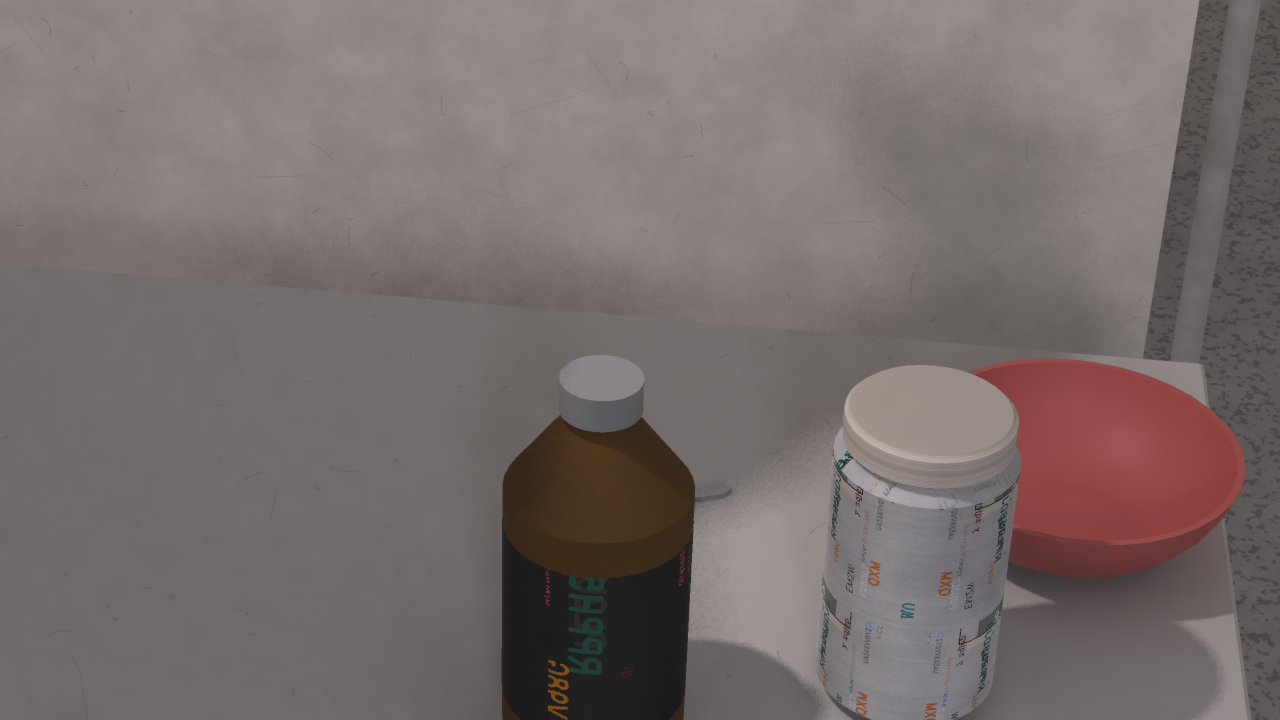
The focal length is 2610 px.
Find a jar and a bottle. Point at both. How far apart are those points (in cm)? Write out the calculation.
Jar: pixel (917, 544), depth ~ 94.3 cm
Bottle: pixel (596, 559), depth ~ 91.6 cm
Gap across the image ~ 11.6 cm
Depth gap = 94.3 - 91.6 = 2.7 cm
Distance = sqrt(gap across the image**2 + depth gap**2) = sqrt(11.6**2 + 2.7**2) = 11.9 cm
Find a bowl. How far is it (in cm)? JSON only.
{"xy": [1112, 467], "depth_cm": 113.5}
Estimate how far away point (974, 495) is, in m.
0.938
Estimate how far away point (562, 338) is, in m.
1.226
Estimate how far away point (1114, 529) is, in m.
1.103
